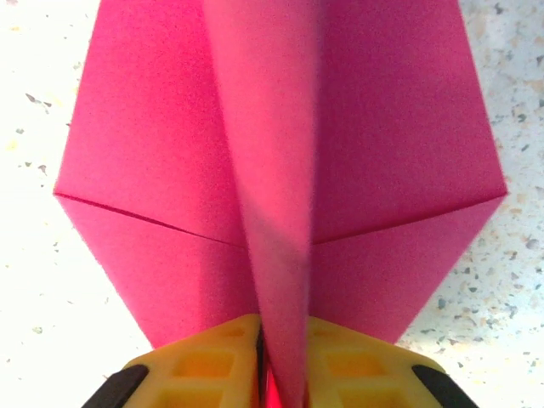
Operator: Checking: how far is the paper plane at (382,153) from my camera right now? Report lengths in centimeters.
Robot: 7.9 cm
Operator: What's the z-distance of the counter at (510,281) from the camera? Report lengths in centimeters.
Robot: 8.7 cm
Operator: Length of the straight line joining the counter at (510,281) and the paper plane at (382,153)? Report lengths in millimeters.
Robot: 50 mm
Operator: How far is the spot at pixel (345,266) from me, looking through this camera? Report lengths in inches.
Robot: 3.3 in
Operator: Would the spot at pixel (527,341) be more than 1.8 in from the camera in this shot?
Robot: yes
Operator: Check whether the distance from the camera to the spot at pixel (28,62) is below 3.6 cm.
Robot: no
